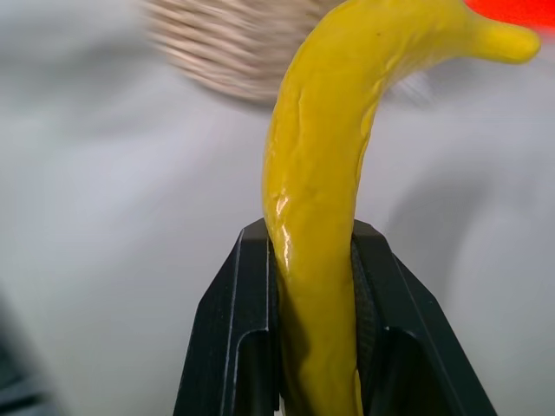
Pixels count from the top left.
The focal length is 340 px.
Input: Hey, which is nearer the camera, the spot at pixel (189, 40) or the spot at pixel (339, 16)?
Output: spot at pixel (339, 16)
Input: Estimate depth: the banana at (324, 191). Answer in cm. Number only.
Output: 6.9
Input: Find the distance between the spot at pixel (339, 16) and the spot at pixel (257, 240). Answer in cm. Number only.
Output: 5.6
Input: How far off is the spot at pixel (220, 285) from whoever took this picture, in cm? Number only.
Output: 6.3
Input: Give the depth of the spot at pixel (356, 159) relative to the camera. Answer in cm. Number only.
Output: 7.3
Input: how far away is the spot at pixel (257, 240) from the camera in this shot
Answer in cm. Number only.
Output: 7.2
